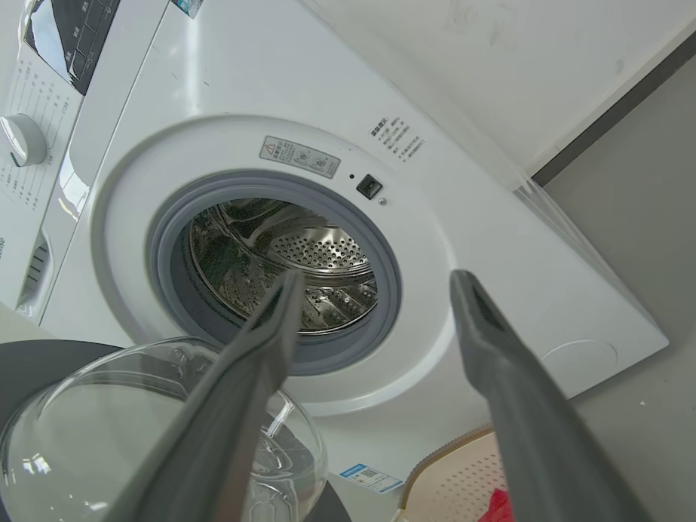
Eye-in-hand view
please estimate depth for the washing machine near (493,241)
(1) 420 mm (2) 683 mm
1
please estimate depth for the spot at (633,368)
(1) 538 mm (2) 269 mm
1
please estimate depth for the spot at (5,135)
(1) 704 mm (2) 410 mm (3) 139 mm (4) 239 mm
2
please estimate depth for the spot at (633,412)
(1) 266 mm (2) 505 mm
2
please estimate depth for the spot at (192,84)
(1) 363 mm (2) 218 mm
1
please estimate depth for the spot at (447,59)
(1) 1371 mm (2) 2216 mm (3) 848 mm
3
